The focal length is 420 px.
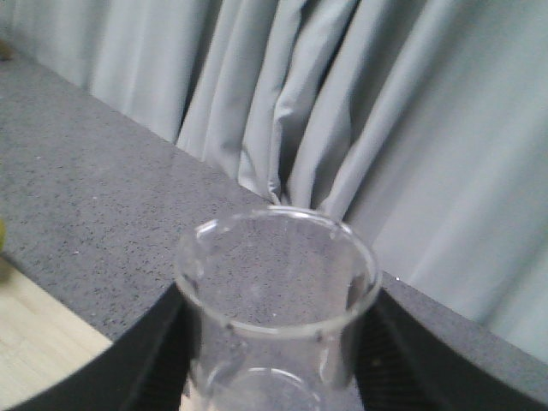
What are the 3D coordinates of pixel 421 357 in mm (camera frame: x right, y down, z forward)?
(26, 29, 76)

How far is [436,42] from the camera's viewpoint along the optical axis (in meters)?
0.45

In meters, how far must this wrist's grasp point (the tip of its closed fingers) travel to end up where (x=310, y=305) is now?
0.01

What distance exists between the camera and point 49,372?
275 mm

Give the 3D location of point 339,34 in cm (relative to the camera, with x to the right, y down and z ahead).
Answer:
(7.2, -18.6, 48.5)

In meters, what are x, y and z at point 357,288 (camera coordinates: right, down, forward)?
(0.020, 0.023, 0.104)

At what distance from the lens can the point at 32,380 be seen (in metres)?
0.27

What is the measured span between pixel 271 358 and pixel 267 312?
47 millimetres

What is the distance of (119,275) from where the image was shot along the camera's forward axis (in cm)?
39.0

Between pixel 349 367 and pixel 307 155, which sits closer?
pixel 349 367

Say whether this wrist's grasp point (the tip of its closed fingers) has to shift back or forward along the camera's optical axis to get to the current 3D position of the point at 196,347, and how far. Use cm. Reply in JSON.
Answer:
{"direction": "back", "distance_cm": 1.9}

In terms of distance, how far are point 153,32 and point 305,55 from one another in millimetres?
247

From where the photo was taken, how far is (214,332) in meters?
0.09

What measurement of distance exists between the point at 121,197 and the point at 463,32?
42.0 cm

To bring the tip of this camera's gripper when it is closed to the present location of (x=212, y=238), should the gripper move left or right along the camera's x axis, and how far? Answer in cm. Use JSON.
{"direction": "left", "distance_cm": 1.7}

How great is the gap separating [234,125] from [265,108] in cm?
6.9

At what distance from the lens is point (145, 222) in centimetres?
47.0

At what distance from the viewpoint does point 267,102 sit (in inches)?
21.43

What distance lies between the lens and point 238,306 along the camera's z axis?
125mm

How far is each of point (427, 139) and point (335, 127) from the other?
111 mm

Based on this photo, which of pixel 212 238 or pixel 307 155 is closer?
pixel 212 238

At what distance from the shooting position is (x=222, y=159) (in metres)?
0.62

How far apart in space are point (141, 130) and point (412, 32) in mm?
414

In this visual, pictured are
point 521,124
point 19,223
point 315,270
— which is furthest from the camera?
point 521,124

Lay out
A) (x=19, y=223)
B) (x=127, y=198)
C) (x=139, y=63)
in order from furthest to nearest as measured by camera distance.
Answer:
1. (x=139, y=63)
2. (x=127, y=198)
3. (x=19, y=223)

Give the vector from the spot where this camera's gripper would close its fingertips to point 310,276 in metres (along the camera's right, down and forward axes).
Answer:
(0.009, -0.009, 0.004)

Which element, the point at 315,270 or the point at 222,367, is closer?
the point at 222,367
